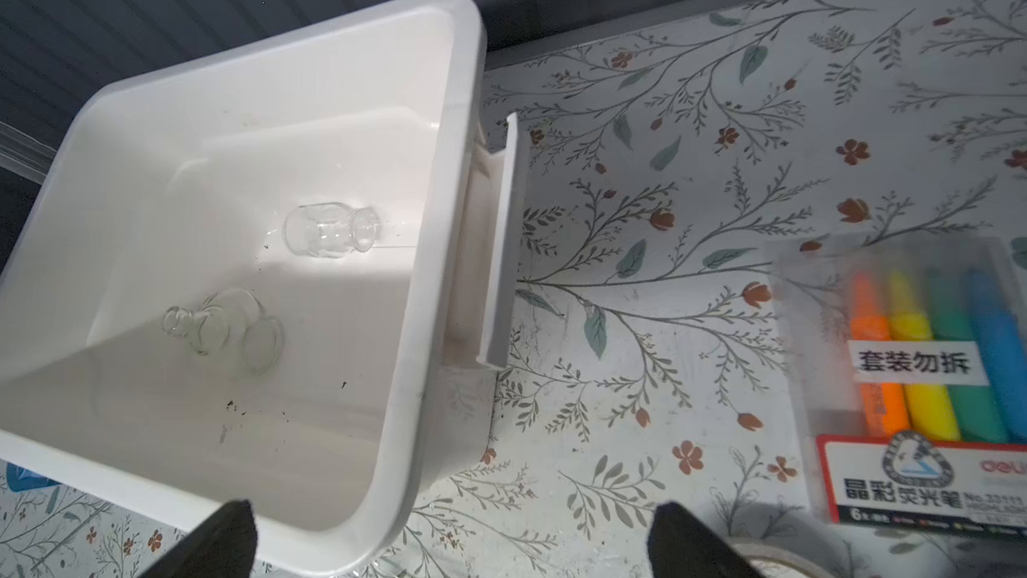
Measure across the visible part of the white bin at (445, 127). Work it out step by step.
Physical size ≈ 24.0 cm
Edges: (164, 523), (333, 19)
Size in pixels = √((333 - 164)² + (523 - 19)²) = 532 px
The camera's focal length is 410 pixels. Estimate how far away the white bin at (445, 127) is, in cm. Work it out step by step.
Distance = focal length × physical size / size in pixels = 410 × 24.0 / 532 = 18.5 cm
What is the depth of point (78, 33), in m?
0.464
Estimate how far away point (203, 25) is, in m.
0.441
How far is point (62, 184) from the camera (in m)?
0.280
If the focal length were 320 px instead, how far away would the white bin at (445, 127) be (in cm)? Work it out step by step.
Distance = focal length × physical size / size in pixels = 320 × 24.0 / 532 = 14.4 cm
